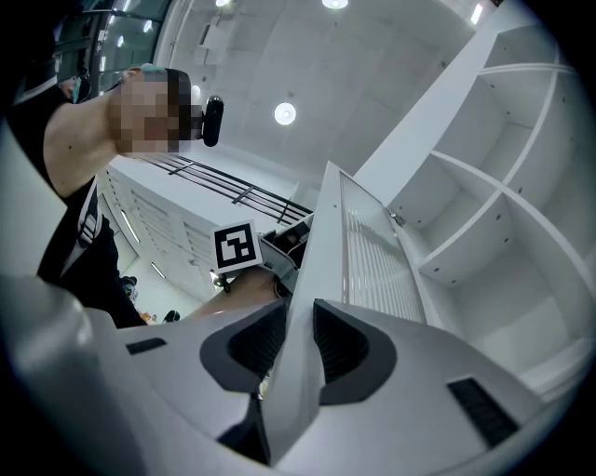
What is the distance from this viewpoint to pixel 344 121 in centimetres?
305.8

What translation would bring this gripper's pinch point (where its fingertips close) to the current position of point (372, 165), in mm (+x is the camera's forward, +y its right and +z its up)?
(1393, 889, 872)

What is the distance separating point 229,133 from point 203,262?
3.700 metres

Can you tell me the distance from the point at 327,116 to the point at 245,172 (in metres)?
2.668

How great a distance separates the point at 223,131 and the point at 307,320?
16.363ft

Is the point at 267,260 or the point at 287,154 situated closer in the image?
the point at 267,260

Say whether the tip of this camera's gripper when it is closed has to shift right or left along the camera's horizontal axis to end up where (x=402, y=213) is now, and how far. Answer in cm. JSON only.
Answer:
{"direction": "right", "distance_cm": 44.2}

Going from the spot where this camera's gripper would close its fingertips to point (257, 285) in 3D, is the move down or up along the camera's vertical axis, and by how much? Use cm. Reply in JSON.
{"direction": "down", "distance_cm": 2.3}

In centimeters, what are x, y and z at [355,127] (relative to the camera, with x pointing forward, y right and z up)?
(310.7, 147.7, 283.5)

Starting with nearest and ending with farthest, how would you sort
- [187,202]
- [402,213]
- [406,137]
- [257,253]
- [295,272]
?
[257,253]
[295,272]
[402,213]
[406,137]
[187,202]

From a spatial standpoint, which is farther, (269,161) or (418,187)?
(269,161)

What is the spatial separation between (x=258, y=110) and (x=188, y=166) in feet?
7.550

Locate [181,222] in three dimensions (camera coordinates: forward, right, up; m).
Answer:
(2.362, -2.419, 0.219)

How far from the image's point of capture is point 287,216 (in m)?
2.833

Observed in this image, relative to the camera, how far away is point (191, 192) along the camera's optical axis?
6.094 ft

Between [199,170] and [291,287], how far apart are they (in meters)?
3.700

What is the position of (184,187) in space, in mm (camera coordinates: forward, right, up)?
(1880, -1900, 762)

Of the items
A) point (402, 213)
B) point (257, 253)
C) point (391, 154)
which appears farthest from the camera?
point (391, 154)

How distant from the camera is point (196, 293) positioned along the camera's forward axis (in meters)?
3.745

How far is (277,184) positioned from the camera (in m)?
3.802

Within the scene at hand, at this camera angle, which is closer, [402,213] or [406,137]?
[402,213]

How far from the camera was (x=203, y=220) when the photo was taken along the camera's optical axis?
174.7cm

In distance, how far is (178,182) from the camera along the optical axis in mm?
1882

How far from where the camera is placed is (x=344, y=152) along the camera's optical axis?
3576 millimetres

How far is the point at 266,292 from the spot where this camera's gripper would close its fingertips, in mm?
105

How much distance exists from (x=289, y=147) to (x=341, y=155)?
1.498 metres

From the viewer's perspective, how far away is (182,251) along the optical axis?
121.33 inches
